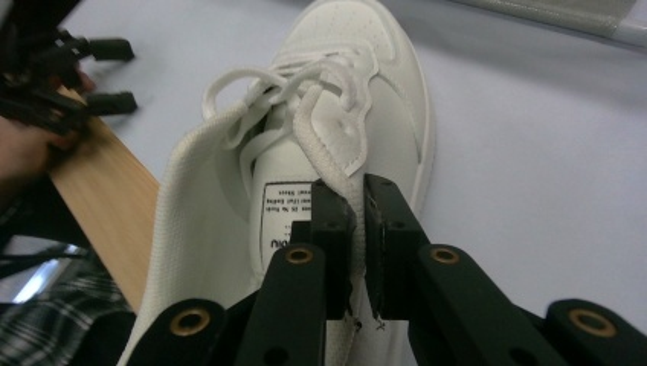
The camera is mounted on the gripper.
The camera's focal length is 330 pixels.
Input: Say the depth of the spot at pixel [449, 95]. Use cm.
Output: 21.6 cm
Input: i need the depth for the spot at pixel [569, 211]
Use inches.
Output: 6.7 in
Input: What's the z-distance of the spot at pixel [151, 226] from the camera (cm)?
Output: 29.4 cm
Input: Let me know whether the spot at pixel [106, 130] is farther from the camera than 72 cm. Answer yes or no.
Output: no
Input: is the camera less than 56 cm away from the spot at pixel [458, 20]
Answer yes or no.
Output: yes
